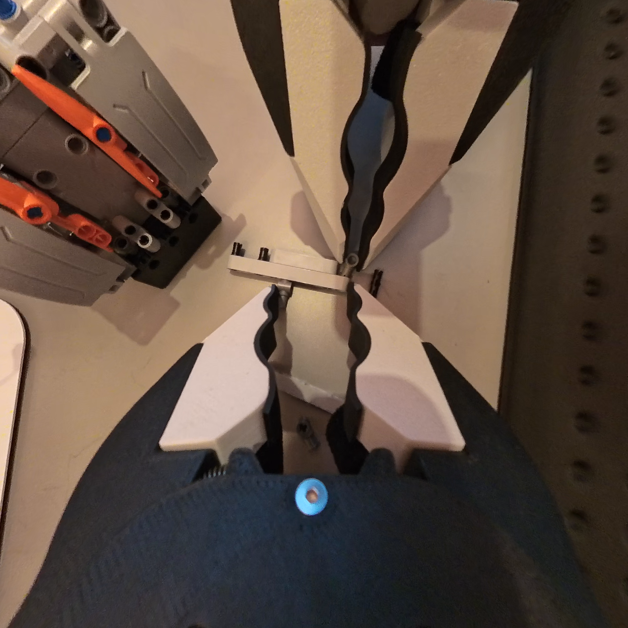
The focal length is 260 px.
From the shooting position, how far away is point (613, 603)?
113mm

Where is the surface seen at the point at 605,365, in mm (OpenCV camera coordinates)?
(138, 24, 125)

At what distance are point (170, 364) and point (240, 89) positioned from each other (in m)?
0.181

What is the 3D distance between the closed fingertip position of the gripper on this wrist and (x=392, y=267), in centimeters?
4.8

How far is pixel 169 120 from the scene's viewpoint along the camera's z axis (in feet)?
0.319

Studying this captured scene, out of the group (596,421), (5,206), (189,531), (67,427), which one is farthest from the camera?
(67,427)

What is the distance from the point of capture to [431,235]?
0.511 ft

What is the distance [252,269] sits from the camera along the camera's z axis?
0.151 metres

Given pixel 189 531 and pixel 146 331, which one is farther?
pixel 146 331

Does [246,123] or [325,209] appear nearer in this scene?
[325,209]

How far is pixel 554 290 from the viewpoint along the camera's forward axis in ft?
0.437

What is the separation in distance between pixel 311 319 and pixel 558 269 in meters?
0.130

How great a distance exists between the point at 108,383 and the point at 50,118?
131mm

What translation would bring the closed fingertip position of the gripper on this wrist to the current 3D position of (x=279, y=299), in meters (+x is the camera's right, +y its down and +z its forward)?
(-0.020, 0.007, 0.001)

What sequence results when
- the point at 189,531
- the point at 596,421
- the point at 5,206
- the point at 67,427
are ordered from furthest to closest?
the point at 67,427
the point at 596,421
the point at 5,206
the point at 189,531

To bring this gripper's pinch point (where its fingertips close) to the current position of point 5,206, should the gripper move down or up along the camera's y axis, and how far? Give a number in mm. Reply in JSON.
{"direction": "up", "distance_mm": 17}

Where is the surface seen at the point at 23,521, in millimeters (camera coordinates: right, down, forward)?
(-164, 117, 148)

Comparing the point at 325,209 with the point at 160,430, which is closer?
the point at 160,430

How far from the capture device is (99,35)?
0.253 feet

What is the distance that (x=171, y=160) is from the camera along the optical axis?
0.106 metres

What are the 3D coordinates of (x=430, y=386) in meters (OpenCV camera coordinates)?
(0.034, 0.021, 0.076)

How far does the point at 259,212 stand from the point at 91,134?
0.088 metres

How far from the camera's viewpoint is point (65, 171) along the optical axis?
3.82 inches

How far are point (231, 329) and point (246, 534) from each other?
0.066 m

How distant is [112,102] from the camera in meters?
0.083

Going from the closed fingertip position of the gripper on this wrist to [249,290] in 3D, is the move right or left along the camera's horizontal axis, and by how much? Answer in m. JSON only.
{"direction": "left", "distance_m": 0.039}

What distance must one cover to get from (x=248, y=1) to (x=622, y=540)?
0.804ft
